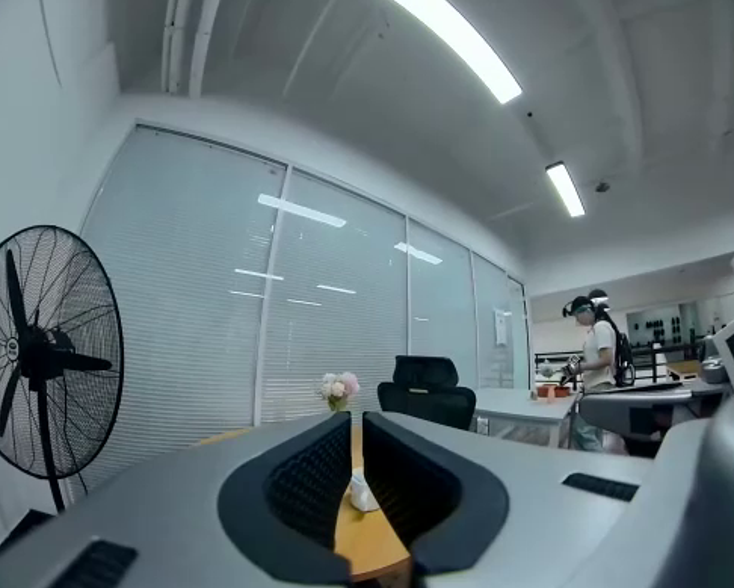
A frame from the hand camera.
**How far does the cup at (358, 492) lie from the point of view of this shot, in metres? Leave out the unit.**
0.46

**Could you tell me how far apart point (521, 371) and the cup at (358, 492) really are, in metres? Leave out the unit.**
3.99

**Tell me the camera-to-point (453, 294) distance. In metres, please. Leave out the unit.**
2.37

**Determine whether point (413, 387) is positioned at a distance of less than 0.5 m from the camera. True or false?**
False.

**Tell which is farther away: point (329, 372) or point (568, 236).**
point (568, 236)

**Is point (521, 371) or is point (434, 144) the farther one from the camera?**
point (521, 371)

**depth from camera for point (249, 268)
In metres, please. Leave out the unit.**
1.23

